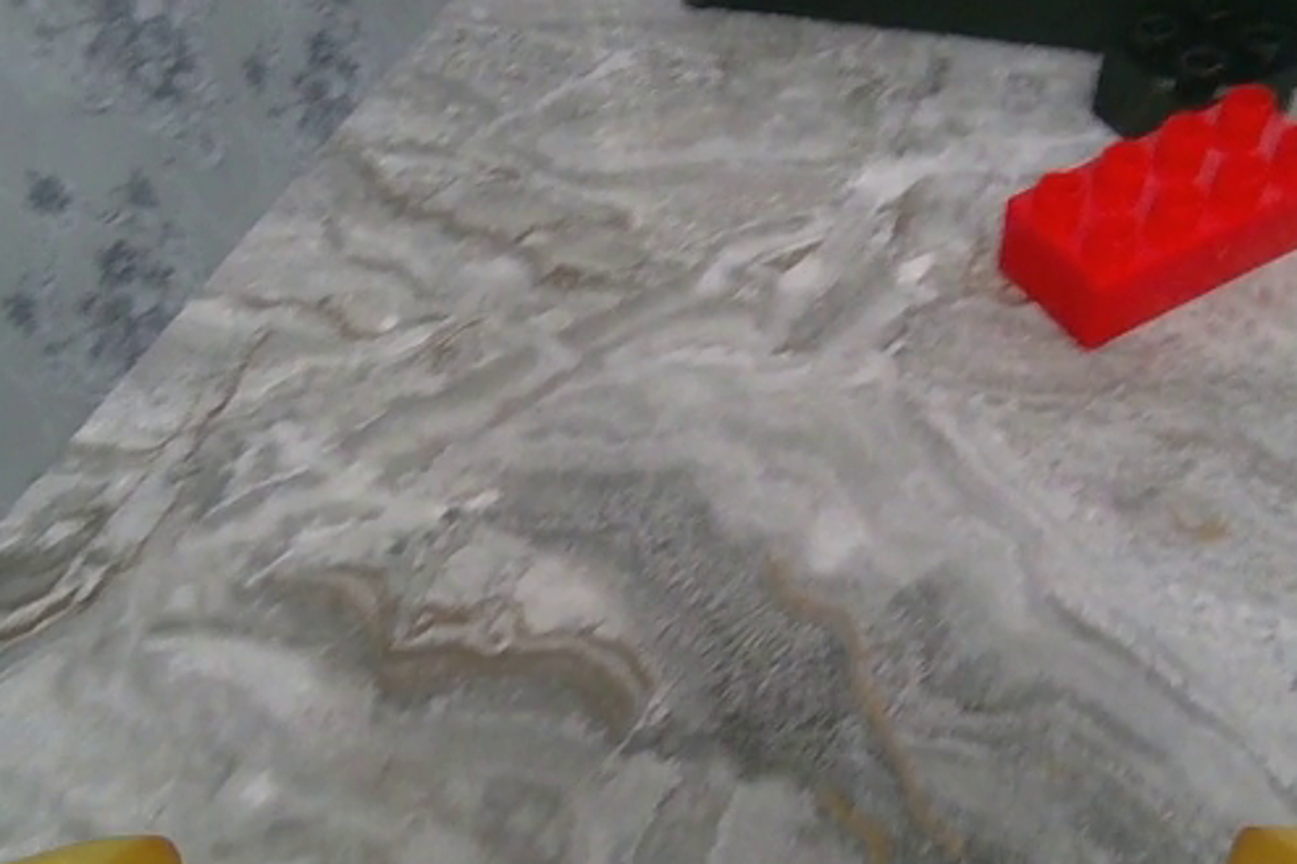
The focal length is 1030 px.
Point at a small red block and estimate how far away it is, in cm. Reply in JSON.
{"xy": [1117, 240], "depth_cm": 20.1}
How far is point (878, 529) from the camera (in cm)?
19.6
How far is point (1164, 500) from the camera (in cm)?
19.1
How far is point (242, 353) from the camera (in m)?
0.252
